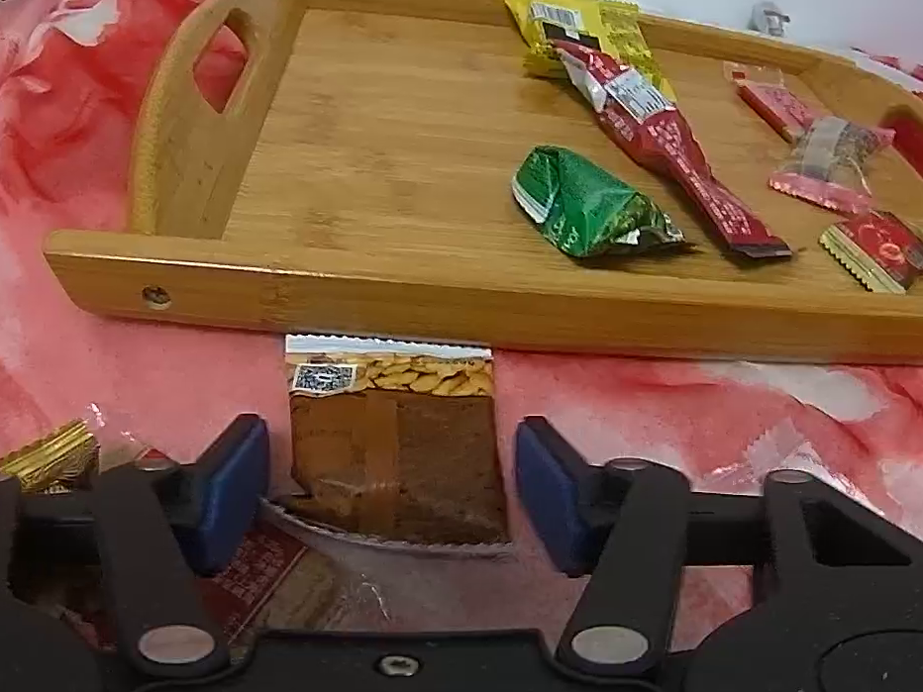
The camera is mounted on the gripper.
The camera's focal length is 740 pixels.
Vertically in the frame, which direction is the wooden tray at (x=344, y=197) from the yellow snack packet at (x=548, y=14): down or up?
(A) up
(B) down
B

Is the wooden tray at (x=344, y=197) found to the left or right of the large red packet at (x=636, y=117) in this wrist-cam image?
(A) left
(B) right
A

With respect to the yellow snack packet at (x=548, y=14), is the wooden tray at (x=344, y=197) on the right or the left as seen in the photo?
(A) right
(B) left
B

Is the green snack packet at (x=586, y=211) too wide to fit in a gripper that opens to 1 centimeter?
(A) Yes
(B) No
A

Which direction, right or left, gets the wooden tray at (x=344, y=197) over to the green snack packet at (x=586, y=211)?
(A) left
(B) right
B

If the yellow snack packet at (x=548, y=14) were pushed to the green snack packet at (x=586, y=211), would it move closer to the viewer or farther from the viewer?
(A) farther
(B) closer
B

